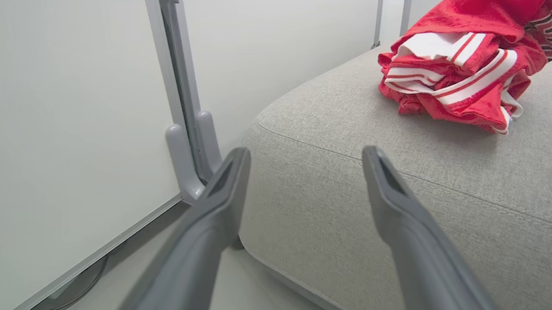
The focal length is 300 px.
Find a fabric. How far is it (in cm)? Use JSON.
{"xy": [459, 65], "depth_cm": 28.5}
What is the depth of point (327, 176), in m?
0.337
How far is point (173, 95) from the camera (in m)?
0.591
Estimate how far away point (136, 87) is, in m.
0.520
